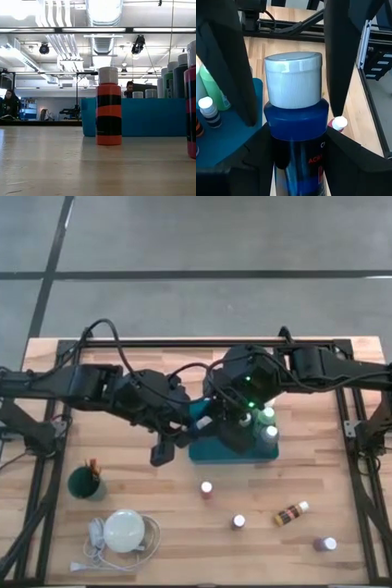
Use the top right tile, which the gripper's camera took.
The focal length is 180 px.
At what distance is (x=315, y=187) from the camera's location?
0.321ft

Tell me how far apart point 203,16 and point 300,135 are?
6.9 cm

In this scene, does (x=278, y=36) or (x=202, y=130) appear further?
(x=278, y=36)

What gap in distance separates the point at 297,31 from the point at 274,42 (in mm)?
83

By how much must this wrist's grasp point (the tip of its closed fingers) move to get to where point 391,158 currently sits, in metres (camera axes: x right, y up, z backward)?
(0.231, -0.126, -0.329)

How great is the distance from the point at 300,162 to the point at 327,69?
0.159 feet

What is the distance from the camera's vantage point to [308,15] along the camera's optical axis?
0.706 meters

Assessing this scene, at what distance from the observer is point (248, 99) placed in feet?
0.307

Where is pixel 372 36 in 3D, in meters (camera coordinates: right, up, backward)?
(0.302, 0.239, -0.705)

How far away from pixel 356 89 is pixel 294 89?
0.524m

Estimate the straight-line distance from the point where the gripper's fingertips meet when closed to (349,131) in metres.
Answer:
0.415

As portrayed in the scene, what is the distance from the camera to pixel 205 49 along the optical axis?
7.9 centimetres

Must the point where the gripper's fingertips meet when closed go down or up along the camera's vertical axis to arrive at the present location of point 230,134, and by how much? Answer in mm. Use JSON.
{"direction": "down", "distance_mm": 69}

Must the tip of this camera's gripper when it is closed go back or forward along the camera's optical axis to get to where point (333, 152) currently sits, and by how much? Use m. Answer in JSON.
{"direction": "back", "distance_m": 0.029}

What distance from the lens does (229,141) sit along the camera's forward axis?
41.2 centimetres

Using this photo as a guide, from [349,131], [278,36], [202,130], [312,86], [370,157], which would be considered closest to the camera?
[370,157]

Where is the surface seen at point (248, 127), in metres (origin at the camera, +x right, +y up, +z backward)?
(-0.116, -0.075, -0.439)

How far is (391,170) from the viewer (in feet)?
0.153

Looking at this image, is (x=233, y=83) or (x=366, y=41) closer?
(x=233, y=83)

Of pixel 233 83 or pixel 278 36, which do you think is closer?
pixel 233 83

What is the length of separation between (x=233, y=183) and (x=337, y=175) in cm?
5.4

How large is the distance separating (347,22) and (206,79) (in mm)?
328

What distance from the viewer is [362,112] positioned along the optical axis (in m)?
0.531

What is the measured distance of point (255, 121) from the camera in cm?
9.7

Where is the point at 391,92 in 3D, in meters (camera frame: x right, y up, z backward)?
(0.852, 0.045, -1.609)

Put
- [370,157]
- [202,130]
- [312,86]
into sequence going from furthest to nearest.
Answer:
[202,130], [312,86], [370,157]

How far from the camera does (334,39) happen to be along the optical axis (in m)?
0.077
